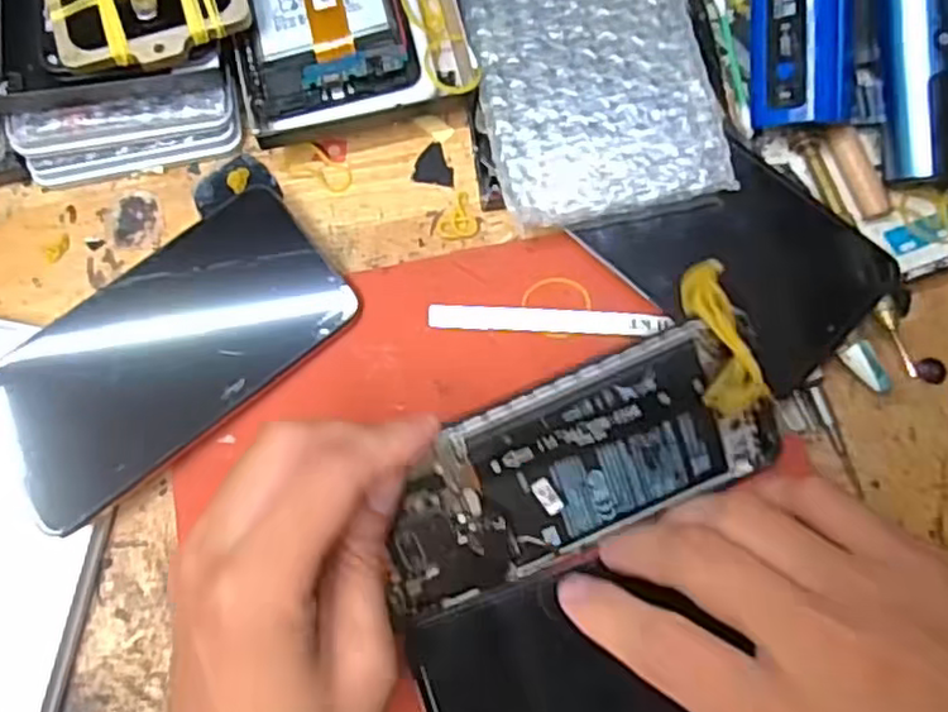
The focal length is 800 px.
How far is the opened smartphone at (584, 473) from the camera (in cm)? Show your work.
Opposite edges: (389, 584), (773, 412)
Actual span parallel to the image plane: about 15.5 cm
Apparent span = sqrt((773 - 389)^2 + (584 - 412)^2) = 421 px
Depth = focal length * actual span / apparent span = 800 * 15.5 / 421 = 29.5 cm
